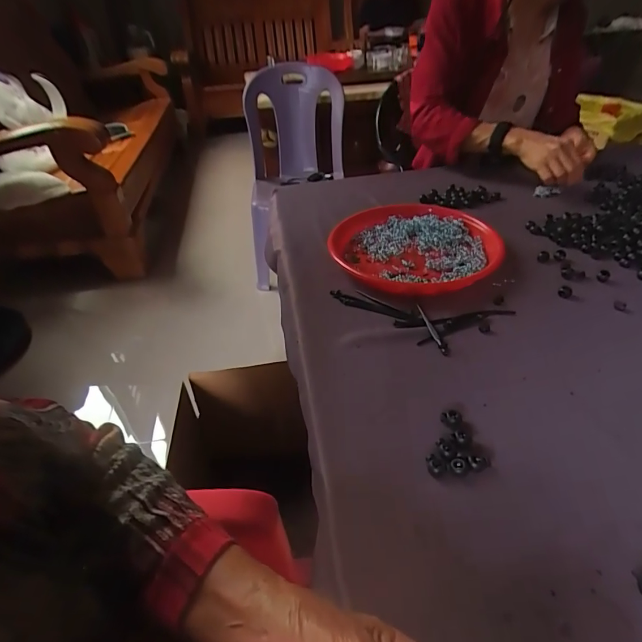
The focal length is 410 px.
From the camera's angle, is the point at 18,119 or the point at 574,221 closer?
the point at 574,221

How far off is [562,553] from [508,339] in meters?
0.245

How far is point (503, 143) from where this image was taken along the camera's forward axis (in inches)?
31.96

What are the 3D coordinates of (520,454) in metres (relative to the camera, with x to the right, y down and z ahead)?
(0.178, 0.120, 0.370)

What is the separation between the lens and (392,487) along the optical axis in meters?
0.347

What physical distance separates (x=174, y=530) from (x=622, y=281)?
0.619 m

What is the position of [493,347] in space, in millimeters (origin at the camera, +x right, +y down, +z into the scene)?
(201, 31, 484)

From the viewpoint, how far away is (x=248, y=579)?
25.1cm

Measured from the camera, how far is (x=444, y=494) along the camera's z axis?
1.120 feet

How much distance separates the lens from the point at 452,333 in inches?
19.64

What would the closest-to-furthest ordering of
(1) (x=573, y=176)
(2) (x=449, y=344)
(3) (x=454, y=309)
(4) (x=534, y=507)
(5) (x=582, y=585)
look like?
(5) (x=582, y=585), (4) (x=534, y=507), (2) (x=449, y=344), (3) (x=454, y=309), (1) (x=573, y=176)

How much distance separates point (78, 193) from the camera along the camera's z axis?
142.6 cm

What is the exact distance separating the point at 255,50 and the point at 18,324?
178.3 cm

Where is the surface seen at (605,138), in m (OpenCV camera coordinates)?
(1.059, -0.680, 1.543)

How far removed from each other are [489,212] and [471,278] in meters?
0.317

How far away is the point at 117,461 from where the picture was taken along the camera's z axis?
321mm

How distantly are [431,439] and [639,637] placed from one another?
7.01 inches

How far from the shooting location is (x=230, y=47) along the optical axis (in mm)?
2258

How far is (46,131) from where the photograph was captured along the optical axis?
1.170m

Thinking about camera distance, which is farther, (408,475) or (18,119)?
(18,119)

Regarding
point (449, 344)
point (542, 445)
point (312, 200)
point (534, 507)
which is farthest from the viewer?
point (312, 200)

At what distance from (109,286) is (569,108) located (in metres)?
1.527

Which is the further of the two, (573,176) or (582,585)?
(573,176)
